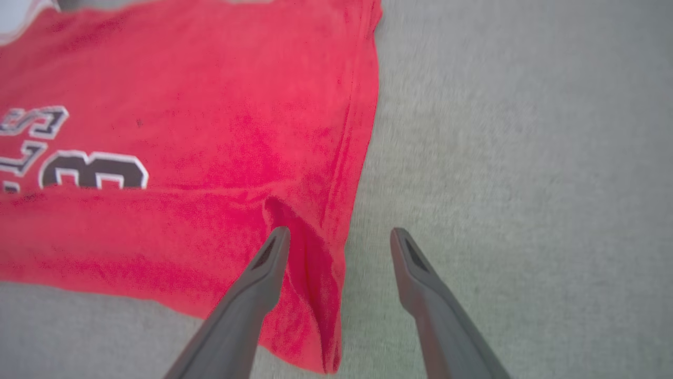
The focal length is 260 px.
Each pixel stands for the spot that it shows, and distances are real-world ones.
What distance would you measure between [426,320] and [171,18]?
0.821 feet

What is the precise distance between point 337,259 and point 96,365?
16.4 centimetres

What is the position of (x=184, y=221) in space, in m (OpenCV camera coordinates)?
(-0.084, 0.018, 0.143)

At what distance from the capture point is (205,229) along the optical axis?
0.141 metres

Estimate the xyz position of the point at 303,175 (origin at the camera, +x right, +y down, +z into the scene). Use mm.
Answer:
(-18, -8, 145)

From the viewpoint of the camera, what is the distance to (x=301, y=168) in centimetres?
14.7

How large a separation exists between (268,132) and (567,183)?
180 millimetres

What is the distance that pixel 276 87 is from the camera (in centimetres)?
16.6

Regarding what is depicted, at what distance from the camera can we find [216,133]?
0.162 metres

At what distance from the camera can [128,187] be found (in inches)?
6.05

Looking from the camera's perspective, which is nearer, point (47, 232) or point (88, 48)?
point (47, 232)

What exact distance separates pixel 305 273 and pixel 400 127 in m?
0.101

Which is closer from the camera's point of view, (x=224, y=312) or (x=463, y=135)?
(x=224, y=312)

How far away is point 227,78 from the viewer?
6.76 inches

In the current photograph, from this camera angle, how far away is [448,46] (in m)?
0.169

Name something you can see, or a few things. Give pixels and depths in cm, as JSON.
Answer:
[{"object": "red hem", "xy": [316, 273], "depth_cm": 12.9}]

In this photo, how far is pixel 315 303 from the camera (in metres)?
0.128

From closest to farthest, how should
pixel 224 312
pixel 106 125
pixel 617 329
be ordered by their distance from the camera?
pixel 224 312, pixel 617 329, pixel 106 125
